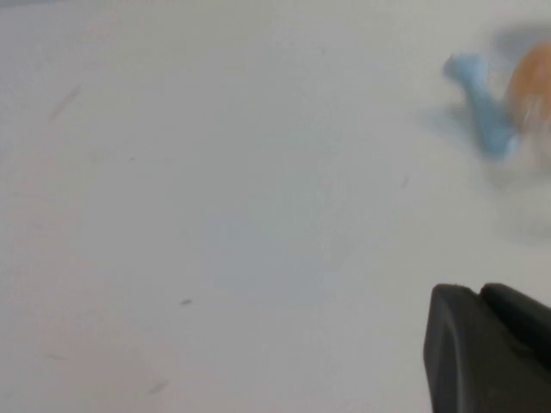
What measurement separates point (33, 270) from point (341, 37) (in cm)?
39.1

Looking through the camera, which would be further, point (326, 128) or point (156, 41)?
point (156, 41)

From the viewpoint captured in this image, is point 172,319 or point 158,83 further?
point 158,83

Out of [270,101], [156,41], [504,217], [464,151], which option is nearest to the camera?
[504,217]

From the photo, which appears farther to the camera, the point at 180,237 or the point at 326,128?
the point at 326,128

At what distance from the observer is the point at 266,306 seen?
299mm

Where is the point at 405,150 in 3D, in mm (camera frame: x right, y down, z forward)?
(98, -47, 401)

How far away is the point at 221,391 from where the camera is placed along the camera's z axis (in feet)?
0.855

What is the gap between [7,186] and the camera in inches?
16.16

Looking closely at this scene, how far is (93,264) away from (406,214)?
206mm

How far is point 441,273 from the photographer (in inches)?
12.19

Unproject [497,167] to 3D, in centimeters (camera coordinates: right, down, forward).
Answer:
(15.7, -3.2, 37.7)

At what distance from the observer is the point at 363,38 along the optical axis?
1.825 feet

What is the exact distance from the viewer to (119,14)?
675mm

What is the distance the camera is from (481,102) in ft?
1.413

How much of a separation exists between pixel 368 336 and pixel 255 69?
0.334m

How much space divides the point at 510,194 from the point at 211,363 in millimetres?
226

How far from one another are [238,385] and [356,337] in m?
0.067

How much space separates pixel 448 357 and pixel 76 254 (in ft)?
0.952

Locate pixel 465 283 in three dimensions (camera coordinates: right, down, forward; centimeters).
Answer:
(10.8, 4.1, 30.3)

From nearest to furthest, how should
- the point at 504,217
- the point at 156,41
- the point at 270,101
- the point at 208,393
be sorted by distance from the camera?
the point at 208,393 → the point at 504,217 → the point at 270,101 → the point at 156,41

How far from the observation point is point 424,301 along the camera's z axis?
0.968 ft

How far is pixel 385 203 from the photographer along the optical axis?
35.9 centimetres
